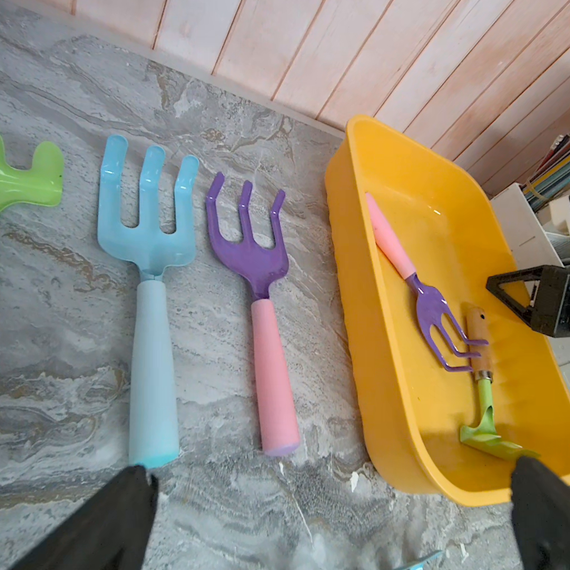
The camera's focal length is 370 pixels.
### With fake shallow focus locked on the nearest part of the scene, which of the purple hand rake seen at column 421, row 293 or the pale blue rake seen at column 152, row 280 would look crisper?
the pale blue rake

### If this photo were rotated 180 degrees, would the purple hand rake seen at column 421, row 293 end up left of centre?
yes

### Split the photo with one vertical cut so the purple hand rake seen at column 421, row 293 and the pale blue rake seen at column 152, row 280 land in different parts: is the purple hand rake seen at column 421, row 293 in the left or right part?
right

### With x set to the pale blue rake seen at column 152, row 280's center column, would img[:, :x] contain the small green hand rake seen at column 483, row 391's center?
no

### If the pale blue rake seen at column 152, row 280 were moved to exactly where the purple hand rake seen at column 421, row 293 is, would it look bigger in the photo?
no

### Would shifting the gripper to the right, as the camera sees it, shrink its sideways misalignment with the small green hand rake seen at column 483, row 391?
yes

